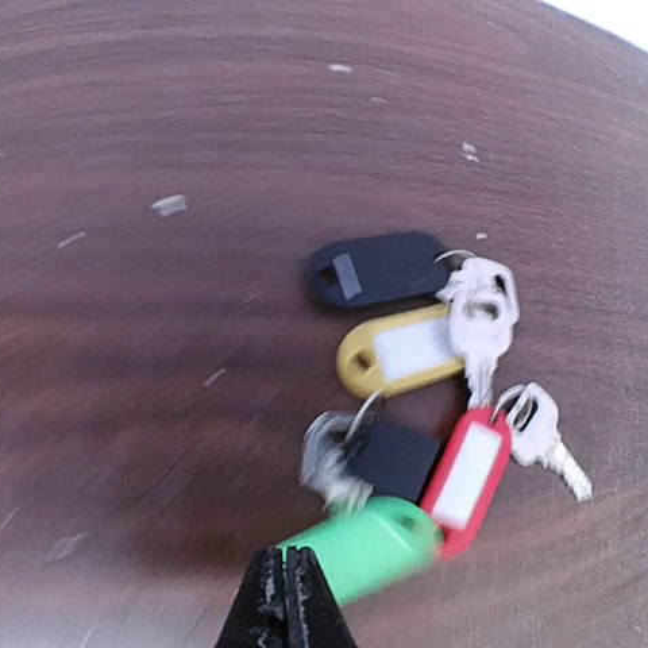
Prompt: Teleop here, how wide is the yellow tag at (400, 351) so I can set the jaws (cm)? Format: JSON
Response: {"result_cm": 2.4}

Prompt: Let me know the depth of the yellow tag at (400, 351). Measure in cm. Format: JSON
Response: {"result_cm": 14.1}

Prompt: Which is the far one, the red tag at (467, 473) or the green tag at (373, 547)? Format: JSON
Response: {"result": "red tag"}

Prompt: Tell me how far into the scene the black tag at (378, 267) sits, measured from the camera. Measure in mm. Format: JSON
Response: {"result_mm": 145}

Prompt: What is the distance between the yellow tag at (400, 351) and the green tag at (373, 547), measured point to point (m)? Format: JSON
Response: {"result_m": 0.061}

